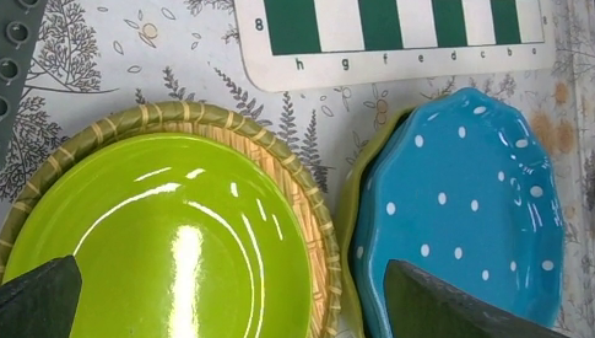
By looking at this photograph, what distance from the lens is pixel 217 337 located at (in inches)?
9.80

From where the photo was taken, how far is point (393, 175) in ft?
1.029

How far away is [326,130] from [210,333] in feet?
0.458

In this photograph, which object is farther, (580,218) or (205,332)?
(580,218)

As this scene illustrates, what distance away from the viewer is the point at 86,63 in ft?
0.763

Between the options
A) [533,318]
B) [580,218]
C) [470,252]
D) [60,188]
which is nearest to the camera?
[60,188]

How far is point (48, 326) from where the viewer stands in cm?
11.9

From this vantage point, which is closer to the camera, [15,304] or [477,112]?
[15,304]

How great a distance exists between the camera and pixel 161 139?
0.722ft

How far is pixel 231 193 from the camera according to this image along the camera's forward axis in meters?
0.253

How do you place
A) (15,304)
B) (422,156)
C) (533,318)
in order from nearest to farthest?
1. (15,304)
2. (422,156)
3. (533,318)

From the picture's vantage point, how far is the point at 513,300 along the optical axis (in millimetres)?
380

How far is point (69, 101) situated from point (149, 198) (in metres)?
0.056

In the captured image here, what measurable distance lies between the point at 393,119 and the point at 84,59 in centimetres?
17.9

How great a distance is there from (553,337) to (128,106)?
0.203 metres

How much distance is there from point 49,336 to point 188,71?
0.172 meters

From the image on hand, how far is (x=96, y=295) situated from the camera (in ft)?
0.690

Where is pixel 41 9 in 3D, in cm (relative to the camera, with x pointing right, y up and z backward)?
(-10.8, 6.7, -21.4)

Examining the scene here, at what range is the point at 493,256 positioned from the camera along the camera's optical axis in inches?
14.55

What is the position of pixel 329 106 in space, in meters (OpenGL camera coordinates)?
(0.018, 0.037, -0.325)

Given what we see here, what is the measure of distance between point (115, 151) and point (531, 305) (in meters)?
0.315

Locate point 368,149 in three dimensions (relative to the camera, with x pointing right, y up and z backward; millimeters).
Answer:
(41, 11, -320)

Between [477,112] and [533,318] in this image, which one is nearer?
[477,112]
